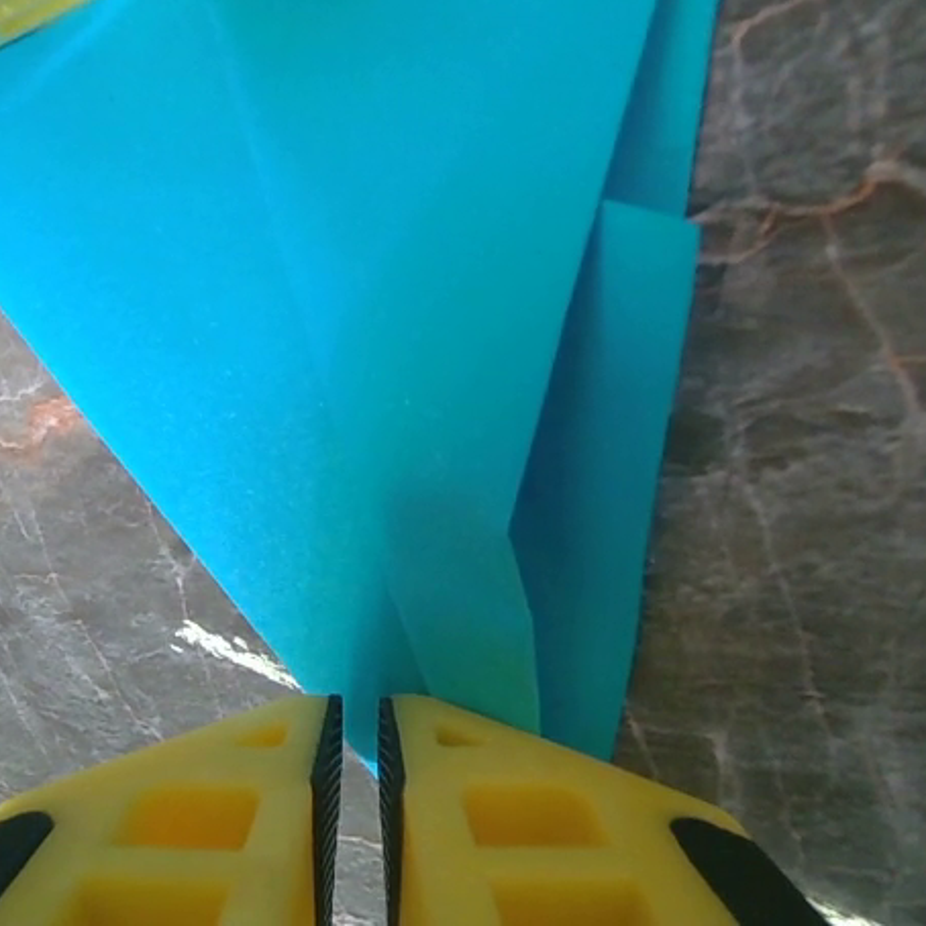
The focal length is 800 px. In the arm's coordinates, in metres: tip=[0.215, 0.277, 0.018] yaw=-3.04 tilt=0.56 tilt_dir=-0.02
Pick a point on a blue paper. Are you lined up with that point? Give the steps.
Blue paper: at (274, 196)
Going straight down, the gripper lands at: (374, 717)
Offset right in the picture ≈ -0.010 m
Offset up in the picture ≈ 0.060 m
Picture right, in the arm's axes = (cos(yaw), sin(yaw)) = (cos(-3.04), sin(-3.04)) = (-0.995, -0.101)
Picture up, in the arm's axes = (-sin(yaw), cos(yaw)) = (0.101, -0.995)
Move = offset right × picture right + offset up × picture up = -0.010 × (-0.995, -0.101) + 0.060 × (0.101, -0.995) = (0.016, -0.059) m
Goal = tip + move = (0.215, 0.277) + (0.016, -0.059) = (0.231, 0.218) m
Length of the move = √(0.016² + (-0.059)²) = 0.061 m
Lined up (within 0.02 m)? 0.061 ≥ 0.02, so no
